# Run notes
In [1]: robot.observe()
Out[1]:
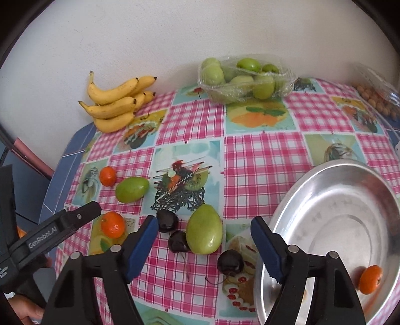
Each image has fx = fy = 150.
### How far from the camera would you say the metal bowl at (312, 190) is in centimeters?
14.3 cm

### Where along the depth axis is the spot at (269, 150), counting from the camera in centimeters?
20.1 cm

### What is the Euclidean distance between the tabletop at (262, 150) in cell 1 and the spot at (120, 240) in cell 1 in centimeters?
25.4 cm

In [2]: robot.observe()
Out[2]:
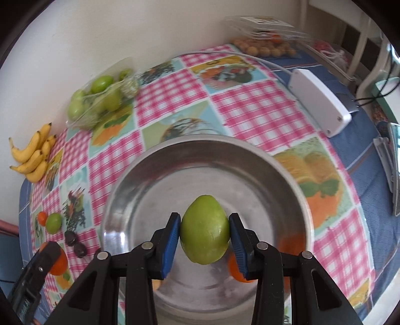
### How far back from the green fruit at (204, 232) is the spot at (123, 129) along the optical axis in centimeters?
13.5 cm

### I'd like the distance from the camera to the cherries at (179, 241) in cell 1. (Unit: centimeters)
16.0 cm

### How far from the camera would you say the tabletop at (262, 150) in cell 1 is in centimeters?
20.4 cm

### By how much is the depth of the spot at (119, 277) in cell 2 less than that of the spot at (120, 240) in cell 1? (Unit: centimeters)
13.5 cm

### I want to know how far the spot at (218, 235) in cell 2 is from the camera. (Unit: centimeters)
10.0 cm

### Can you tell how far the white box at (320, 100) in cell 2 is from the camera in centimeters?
15.4 cm

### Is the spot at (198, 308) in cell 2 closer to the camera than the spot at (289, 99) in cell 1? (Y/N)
Y

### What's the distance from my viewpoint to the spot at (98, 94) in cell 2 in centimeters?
21.5 cm

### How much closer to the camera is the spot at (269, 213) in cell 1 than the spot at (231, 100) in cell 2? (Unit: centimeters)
5.0 cm

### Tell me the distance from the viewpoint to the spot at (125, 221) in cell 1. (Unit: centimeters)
21.4 cm

